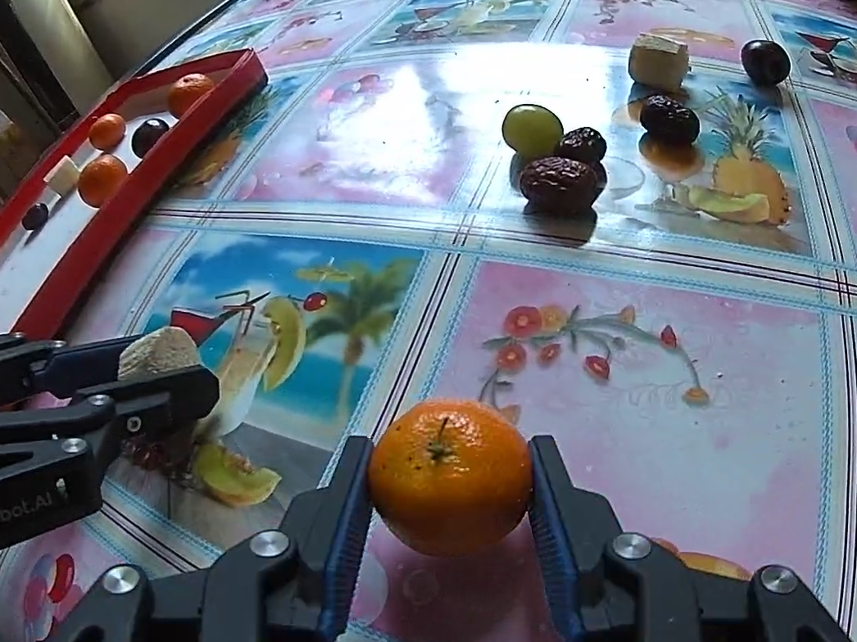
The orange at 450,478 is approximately 0.03 metres in width.
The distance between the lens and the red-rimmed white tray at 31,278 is 0.27 metres.
